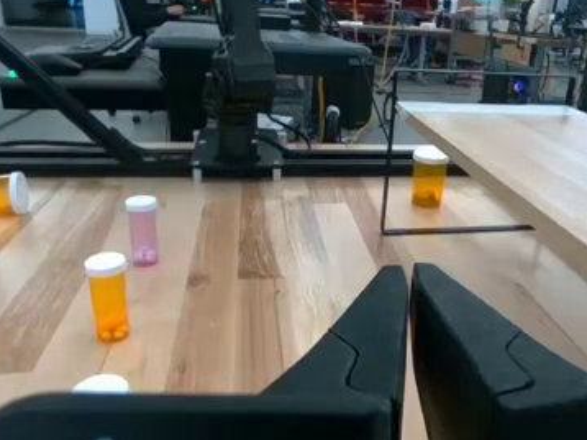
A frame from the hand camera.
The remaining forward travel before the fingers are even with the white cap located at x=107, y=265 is 0.230m.
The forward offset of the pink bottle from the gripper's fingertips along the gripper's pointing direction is 0.344m.
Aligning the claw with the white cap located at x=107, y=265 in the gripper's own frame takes 0.186m left and 0.117m down.
